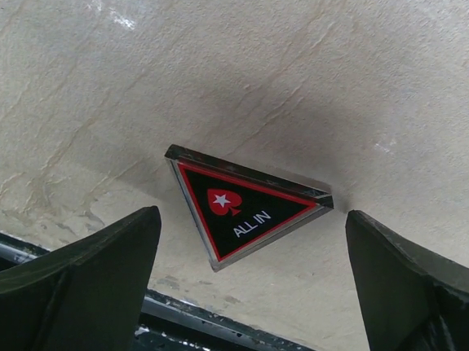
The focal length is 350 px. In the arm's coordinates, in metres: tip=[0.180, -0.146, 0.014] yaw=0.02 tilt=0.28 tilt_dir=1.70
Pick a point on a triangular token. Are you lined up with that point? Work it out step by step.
Triangular token: pixel (249, 206)
Going straight down, the gripper lands at: (252, 209)
Offset right in the picture ≈ -0.002 m
Offset up in the picture ≈ 0.002 m
Picture right, in the arm's axes = (cos(yaw), sin(yaw)) = (cos(0.02), sin(0.02)) = (1.000, 0.020)
Picture up, in the arm's axes = (-sin(yaw), cos(yaw)) = (-0.020, 1.000)
Move = offset right × picture right + offset up × picture up = -0.002 × (1.000, 0.020) + 0.002 × (-0.020, 1.000) = (-0.002, 0.002) m
Goal = tip + move = (0.180, -0.146) + (-0.002, 0.002) = (0.178, -0.144) m
Distance to move = √((-0.002)² + 0.002²) = 0.003 m
Lined up (within 0.02 m)? 0.003 < 0.02, so yes
